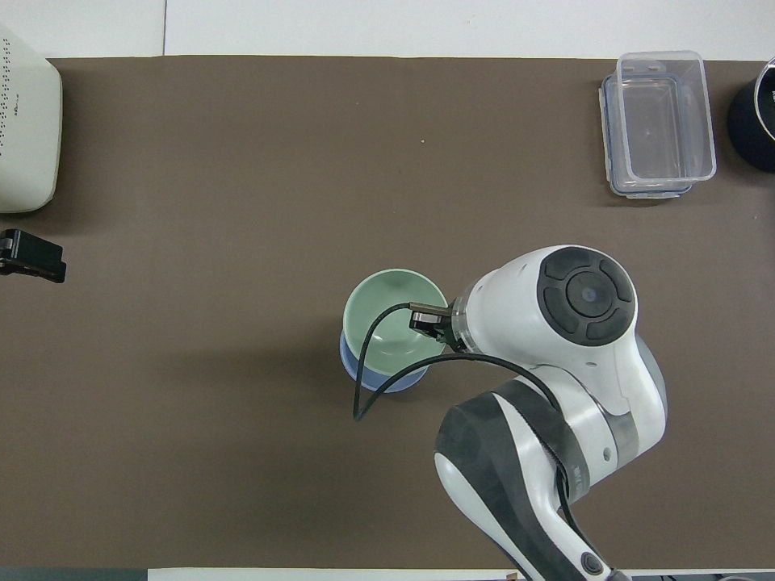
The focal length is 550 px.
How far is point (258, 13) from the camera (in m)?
0.913
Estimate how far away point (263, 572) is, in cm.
81.1
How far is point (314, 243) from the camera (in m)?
0.872
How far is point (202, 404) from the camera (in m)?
0.842
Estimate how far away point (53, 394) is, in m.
0.841
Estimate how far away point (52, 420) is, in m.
0.840
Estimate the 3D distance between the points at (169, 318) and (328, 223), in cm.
28.5
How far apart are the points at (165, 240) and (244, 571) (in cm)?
51.5
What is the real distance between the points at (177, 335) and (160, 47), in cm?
47.5
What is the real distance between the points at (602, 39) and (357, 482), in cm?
80.5
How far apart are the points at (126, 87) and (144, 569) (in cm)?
74.2
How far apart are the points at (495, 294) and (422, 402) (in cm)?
45.6
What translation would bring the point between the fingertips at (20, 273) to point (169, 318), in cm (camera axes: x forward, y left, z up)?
27.4, -4.3, -6.1
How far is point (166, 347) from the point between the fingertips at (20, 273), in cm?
29.2
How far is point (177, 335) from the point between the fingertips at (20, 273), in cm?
29.3
